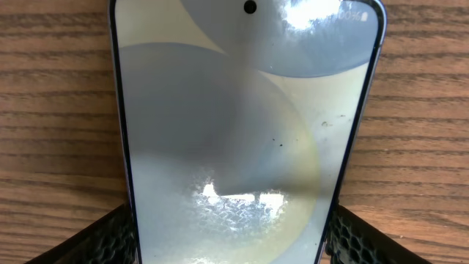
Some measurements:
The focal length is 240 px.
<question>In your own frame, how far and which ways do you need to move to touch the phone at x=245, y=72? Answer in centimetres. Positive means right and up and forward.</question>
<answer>0, 6, 0</answer>
